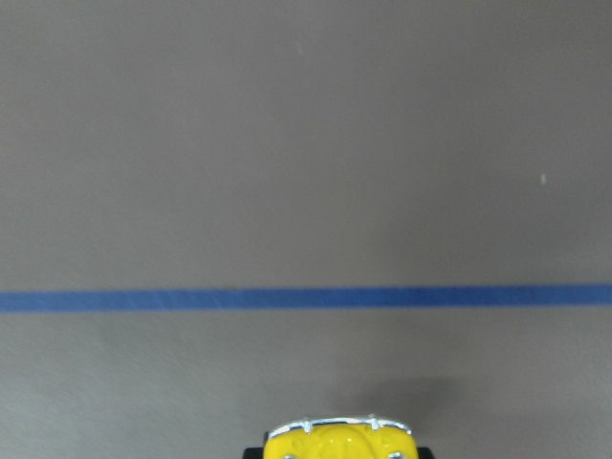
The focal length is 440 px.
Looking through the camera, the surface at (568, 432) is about 21.3 cm away.
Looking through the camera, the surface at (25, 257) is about 20.4 cm away.
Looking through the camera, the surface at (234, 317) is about 20.7 cm away.
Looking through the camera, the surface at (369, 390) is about 21.3 cm away.
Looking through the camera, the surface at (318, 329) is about 20.6 cm away.
